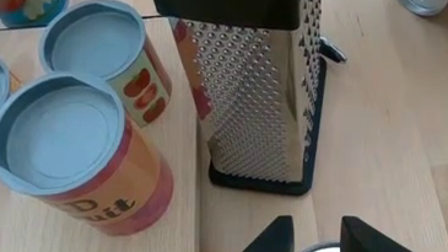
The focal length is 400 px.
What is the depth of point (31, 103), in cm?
19.7
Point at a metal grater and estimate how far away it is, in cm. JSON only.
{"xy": [249, 48], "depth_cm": 16.4}
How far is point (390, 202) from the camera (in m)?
0.298
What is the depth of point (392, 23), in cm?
36.2
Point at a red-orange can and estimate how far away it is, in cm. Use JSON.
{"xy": [71, 155], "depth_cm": 18.6}
